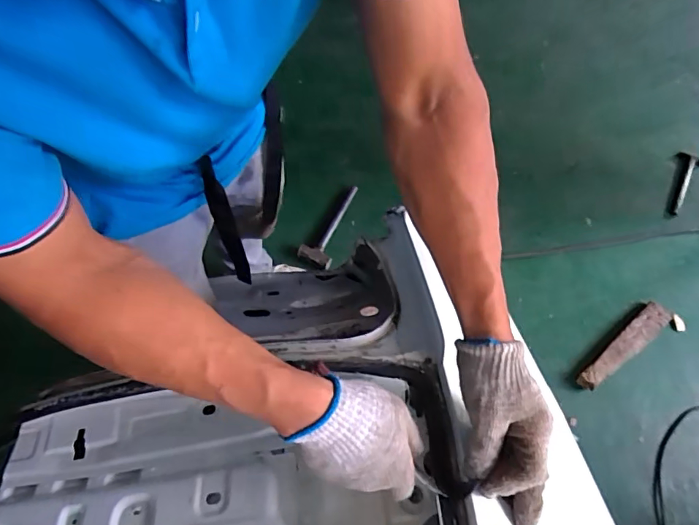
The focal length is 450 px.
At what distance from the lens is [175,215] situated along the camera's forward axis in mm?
614

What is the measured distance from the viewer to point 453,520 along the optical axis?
395mm

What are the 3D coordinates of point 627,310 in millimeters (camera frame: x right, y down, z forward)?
(886, 153, 1433)

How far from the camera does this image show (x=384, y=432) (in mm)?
375

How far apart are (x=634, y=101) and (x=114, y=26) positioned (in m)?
2.34

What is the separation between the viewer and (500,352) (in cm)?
40.0

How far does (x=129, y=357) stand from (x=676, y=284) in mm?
1705

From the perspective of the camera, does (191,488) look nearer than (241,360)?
No

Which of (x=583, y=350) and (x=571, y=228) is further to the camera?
(x=571, y=228)

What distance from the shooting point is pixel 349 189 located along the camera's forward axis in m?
1.53

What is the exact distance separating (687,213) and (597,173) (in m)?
0.34

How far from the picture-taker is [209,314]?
36.0 centimetres

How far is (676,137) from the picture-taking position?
184.7cm

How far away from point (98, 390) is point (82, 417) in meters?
0.05

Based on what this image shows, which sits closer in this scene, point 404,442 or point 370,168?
point 404,442

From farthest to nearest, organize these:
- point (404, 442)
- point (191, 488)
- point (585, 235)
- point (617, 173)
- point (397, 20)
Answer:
point (617, 173) → point (585, 235) → point (191, 488) → point (404, 442) → point (397, 20)

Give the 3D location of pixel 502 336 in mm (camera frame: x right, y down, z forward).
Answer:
(135, 66, 398)

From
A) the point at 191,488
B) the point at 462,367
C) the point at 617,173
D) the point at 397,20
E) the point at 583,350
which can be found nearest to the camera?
the point at 397,20

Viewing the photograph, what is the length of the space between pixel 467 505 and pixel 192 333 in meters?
0.29

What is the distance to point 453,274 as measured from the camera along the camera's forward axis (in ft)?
1.34

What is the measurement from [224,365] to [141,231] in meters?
0.33

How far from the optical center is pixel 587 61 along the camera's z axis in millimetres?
2132

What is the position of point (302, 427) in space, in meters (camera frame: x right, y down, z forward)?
(-0.037, 0.131, 0.358)
